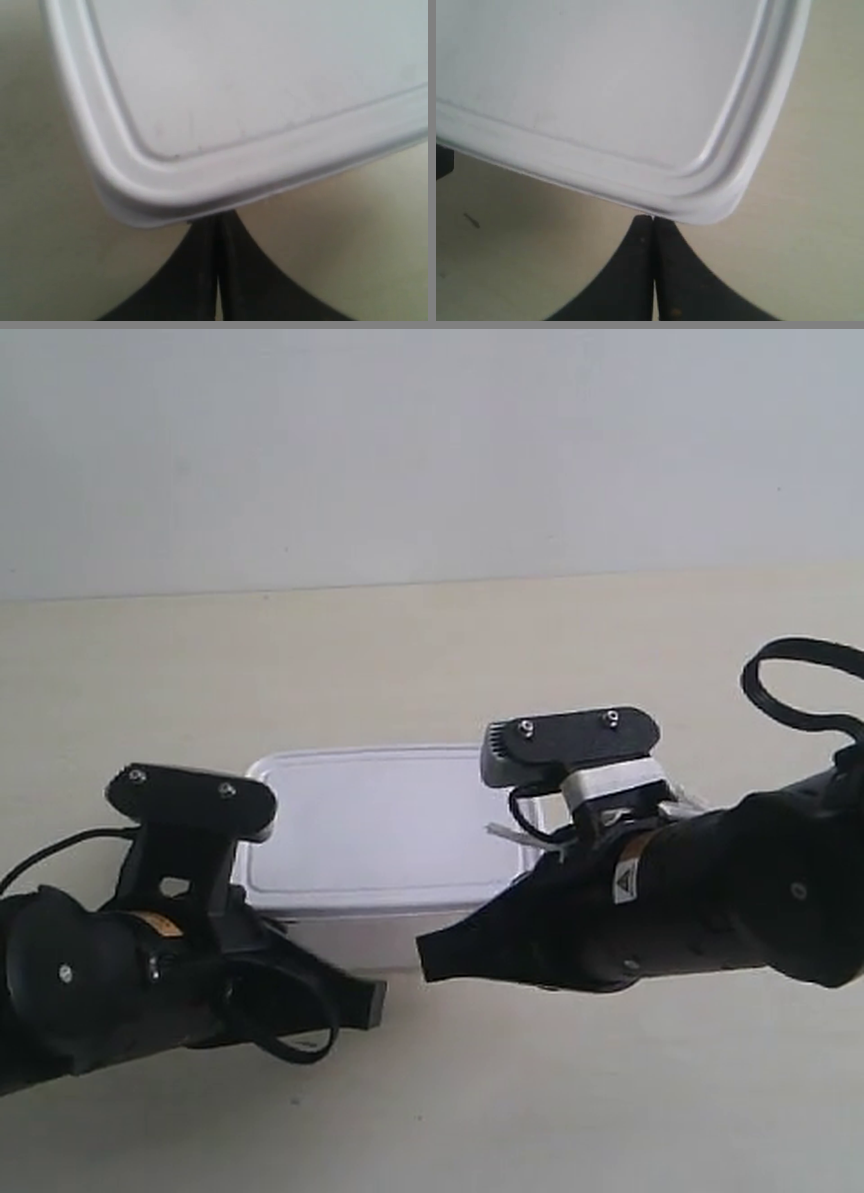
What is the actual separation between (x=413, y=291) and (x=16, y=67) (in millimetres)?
217

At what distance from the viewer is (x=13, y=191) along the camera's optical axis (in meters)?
0.15

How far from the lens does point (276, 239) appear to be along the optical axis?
150 mm

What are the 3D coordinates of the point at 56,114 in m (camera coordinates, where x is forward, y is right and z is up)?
(0.162, -0.077, 0.015)

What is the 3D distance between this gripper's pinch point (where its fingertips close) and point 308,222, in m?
0.06

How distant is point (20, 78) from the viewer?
167 mm

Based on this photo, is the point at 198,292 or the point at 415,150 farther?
the point at 415,150

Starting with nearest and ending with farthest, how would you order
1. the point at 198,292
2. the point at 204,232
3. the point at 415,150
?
1. the point at 198,292
2. the point at 204,232
3. the point at 415,150

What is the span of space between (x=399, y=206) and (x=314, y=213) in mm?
42

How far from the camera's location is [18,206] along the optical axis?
146mm

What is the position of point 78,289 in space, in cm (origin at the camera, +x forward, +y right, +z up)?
(13.7, -5.5, -6.0)

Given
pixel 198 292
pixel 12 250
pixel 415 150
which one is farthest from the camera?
pixel 415 150

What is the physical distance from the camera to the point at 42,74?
6.64 inches

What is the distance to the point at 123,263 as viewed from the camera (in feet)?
0.47

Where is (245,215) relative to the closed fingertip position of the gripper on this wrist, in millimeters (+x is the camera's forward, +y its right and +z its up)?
(33, 14, -1)

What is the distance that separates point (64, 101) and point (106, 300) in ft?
0.31

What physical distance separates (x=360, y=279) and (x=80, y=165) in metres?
0.14

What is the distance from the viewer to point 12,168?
152 mm

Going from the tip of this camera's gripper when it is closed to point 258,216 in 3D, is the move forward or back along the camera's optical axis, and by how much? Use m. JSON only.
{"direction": "forward", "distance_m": 0.034}

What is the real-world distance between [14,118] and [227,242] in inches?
5.00

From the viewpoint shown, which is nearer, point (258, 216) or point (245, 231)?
point (245, 231)

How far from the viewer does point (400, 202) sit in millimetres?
161

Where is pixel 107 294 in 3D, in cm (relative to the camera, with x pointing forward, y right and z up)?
(13.7, -4.3, -6.2)

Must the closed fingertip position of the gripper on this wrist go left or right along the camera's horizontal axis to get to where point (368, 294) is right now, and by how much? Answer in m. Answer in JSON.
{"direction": "right", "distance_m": 0.067}

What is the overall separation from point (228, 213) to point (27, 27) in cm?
15.0

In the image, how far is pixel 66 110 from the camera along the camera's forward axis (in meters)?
0.16

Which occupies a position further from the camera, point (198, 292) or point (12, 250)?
point (12, 250)
